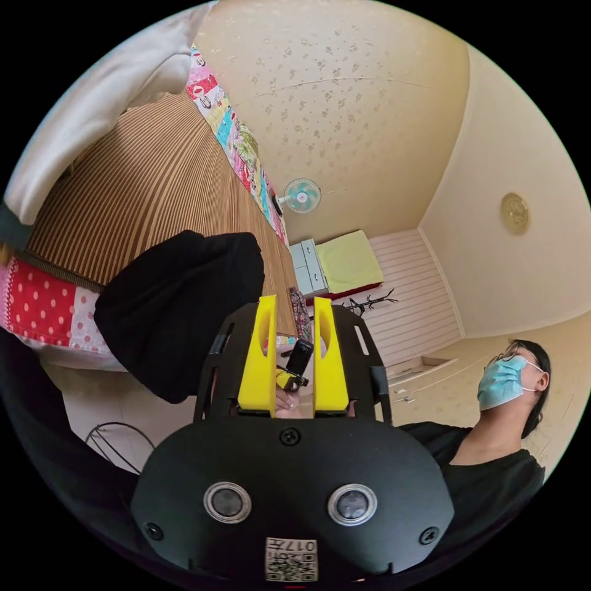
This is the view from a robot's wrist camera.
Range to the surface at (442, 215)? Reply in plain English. The surface at (442, 215) appears at a camera distance of 2.17 metres.
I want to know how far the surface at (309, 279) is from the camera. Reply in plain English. The distance from the camera to the surface at (309, 279) is 2.69 metres.
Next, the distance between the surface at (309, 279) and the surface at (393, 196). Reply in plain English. The distance separating the surface at (309, 279) and the surface at (393, 196) is roughly 1.88 metres.
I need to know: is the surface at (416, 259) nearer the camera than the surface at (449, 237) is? No.
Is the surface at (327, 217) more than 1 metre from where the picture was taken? Yes.
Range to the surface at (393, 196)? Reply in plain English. In this image, the depth of the surface at (393, 196) is roughly 2.14 metres.
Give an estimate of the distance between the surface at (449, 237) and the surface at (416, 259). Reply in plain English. Measured in 3D, the distance from the surface at (449, 237) to the surface at (416, 259) is 0.80 metres.
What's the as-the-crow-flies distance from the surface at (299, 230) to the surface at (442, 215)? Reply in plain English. The surface at (442, 215) lies at a distance from the surface at (299, 230) of about 2.55 metres.
